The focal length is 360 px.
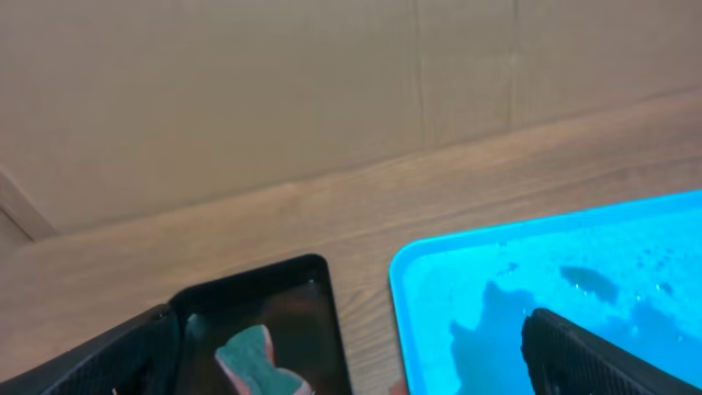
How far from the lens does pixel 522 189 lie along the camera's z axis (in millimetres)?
488

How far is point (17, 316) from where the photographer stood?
19.07 inches

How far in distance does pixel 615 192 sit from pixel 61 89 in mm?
755

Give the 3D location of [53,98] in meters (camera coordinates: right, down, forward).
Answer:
(-0.422, -0.141, 0.496)

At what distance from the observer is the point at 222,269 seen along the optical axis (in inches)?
18.91

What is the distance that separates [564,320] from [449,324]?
291 millimetres

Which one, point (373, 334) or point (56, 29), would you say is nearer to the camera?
point (373, 334)

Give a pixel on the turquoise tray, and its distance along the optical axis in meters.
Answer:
(461, 273), 0.396 meters

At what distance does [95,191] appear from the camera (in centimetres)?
58.9

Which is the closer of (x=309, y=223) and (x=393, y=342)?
(x=393, y=342)

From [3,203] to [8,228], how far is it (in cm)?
5.4

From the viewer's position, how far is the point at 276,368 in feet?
1.156

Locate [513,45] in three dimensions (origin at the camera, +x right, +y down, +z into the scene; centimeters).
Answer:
(23.9, -22.7, 52.6)

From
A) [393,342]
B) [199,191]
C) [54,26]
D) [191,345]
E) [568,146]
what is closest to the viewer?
[393,342]

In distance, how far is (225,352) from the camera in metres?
0.344

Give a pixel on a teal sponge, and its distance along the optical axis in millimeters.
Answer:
[258,362], 328 millimeters

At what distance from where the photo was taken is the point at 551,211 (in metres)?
0.448

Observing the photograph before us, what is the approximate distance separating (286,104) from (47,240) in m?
0.491

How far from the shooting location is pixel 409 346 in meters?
0.334
